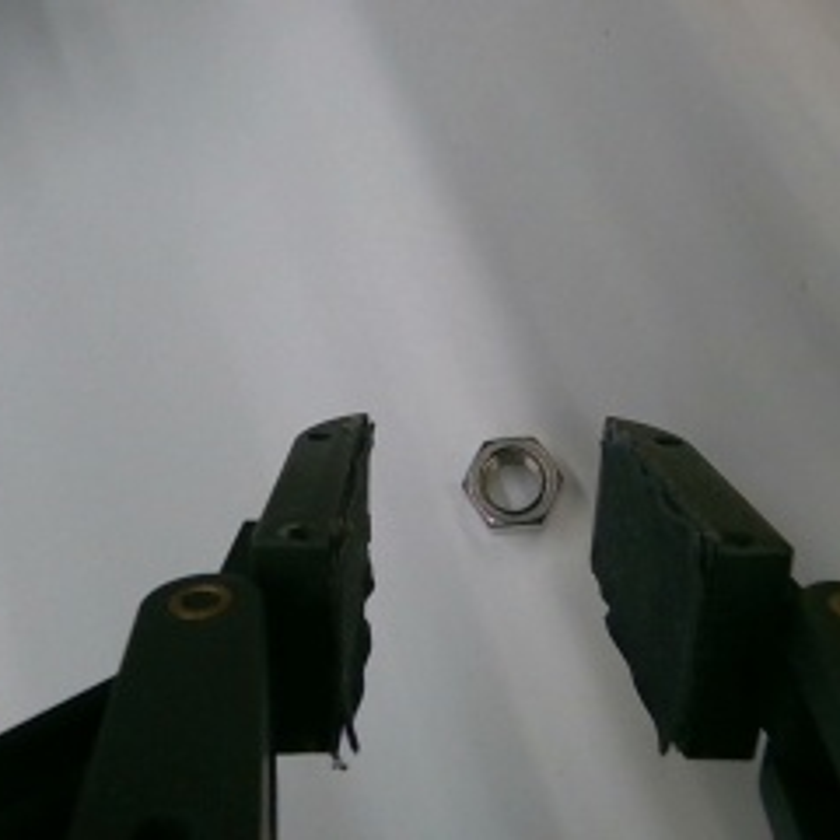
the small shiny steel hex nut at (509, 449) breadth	0.8 in
